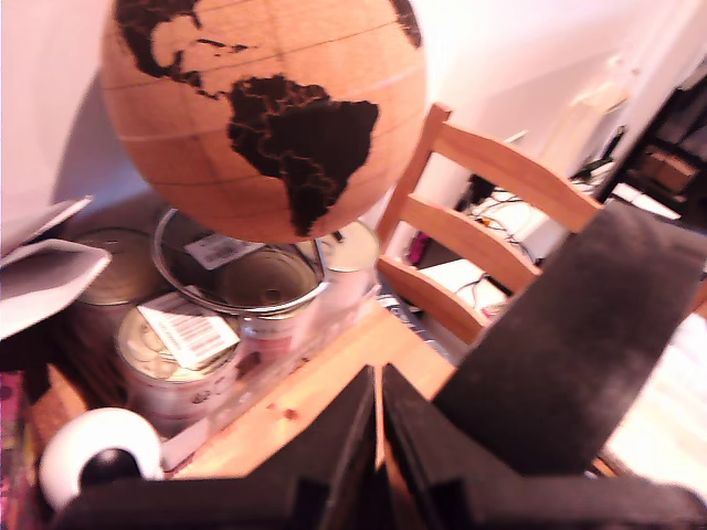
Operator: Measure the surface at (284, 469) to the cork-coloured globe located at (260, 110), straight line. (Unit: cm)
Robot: Estimated: 26.1 cm.
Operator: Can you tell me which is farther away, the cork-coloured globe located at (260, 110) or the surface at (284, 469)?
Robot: The more distant is the cork-coloured globe located at (260, 110).
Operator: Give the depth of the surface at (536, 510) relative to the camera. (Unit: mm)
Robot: Around 52 mm.
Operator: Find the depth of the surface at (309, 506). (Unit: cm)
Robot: The surface at (309, 506) sits about 6.2 cm away.
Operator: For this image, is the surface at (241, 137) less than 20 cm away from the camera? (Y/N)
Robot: N
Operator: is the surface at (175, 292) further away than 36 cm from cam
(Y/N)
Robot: Y
